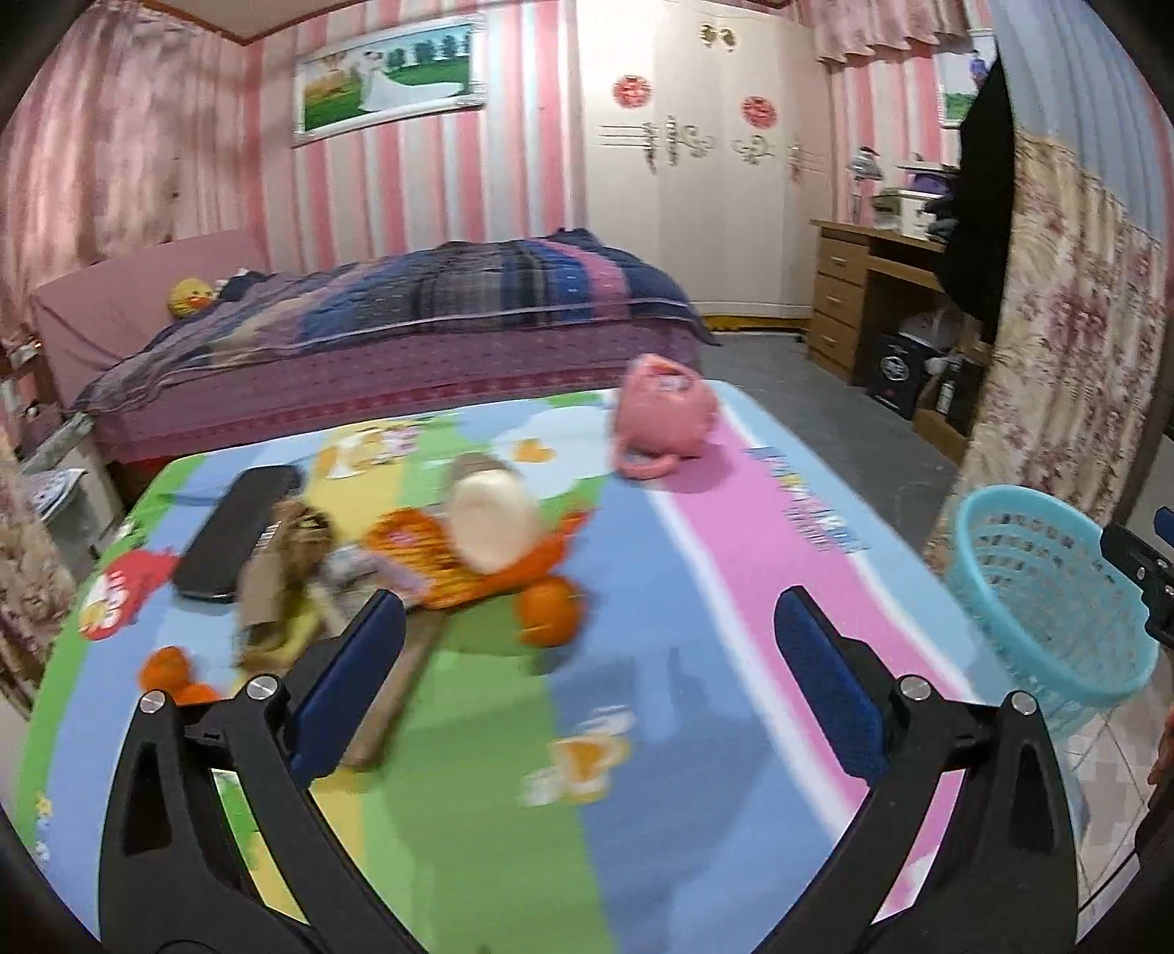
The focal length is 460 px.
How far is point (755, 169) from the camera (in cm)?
206.5
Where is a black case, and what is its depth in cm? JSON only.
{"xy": [205, 574], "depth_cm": 23.6}
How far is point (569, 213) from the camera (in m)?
2.630
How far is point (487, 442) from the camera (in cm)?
39.3
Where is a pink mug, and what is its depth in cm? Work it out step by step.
Pixel: (666, 412)
Edges: (637, 479), (682, 366)
Apparent span = sqrt((682 - 637)**2 + (479 - 366)**2) = 122 px
Physical span ~ 9.6 cm
Depth = focal length * physical span / apparent span = 460 * 9.6 / 122 = 36.2 cm
